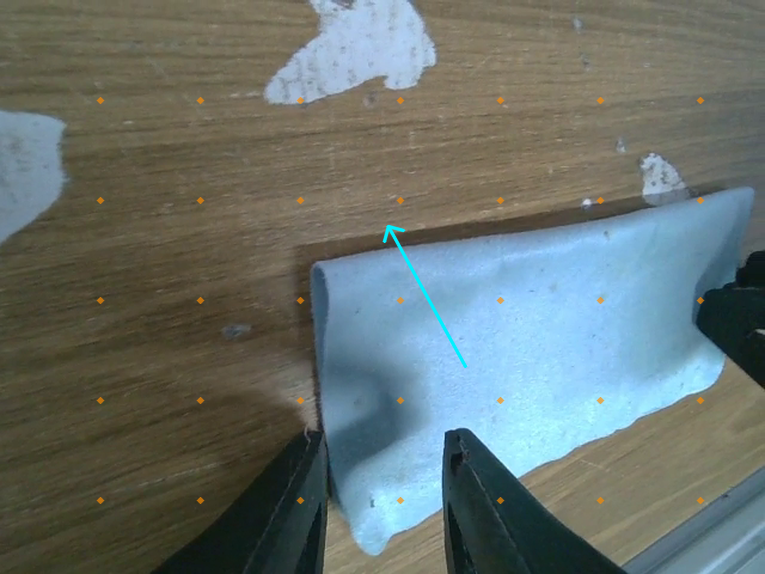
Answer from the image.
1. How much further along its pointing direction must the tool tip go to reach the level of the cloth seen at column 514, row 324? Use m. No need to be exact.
0.03 meters.
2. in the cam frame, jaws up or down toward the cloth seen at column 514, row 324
Up.
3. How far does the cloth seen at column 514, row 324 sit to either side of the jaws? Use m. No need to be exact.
0.03 meters to the right.
